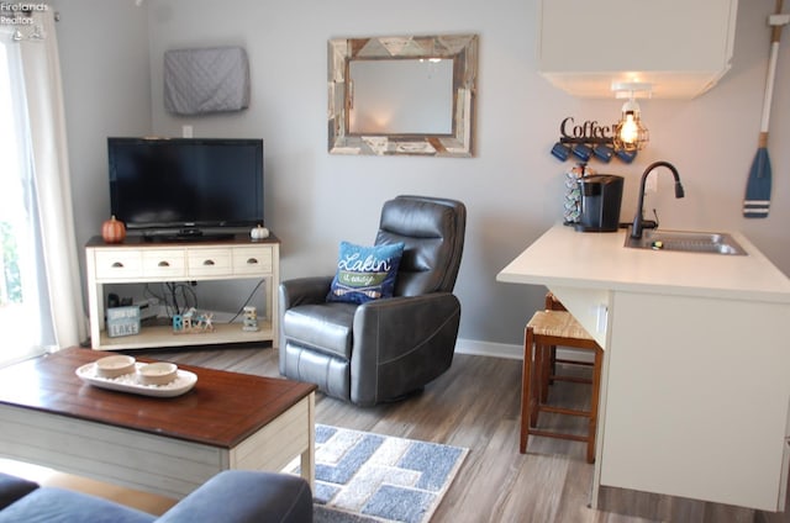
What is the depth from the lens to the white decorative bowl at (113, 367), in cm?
242.6
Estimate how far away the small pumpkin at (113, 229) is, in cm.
407.0
